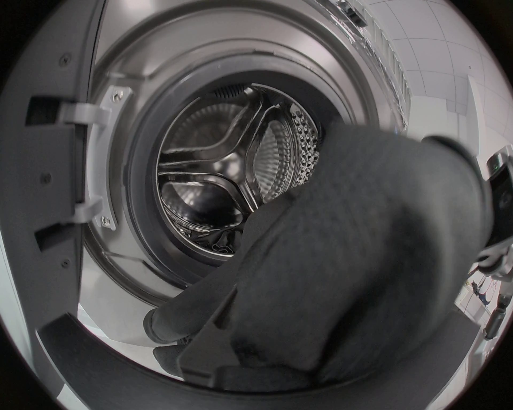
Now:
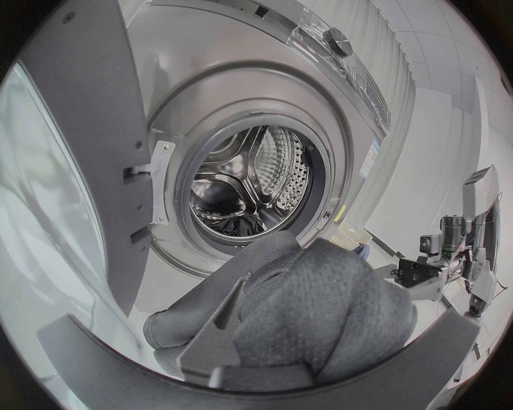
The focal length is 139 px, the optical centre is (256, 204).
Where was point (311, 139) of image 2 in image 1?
[336, 106]
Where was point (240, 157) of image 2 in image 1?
[236, 156]
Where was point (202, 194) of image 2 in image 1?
[191, 203]
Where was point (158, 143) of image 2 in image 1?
[109, 90]
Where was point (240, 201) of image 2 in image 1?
[236, 210]
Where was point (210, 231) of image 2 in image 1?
[191, 246]
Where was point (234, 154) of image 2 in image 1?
[229, 151]
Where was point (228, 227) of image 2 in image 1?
[219, 242]
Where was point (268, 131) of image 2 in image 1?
[269, 128]
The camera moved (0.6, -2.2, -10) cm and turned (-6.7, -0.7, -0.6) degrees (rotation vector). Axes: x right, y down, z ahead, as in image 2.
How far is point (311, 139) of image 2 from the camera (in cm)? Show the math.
Same point in image 1: (336, 106)
Lens distortion: too large to triangulate
Depth ≈ 21.7 cm
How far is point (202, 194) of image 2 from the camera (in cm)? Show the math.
Same point in image 1: (191, 203)
Lens distortion: small
With the camera's turn undone = (191, 203) rotated by (6.7, 0.7, 0.6) degrees = (193, 186)
Parallax in x = 193 - 202 = -9 px, too small to triangulate
Depth ≈ 50.4 cm
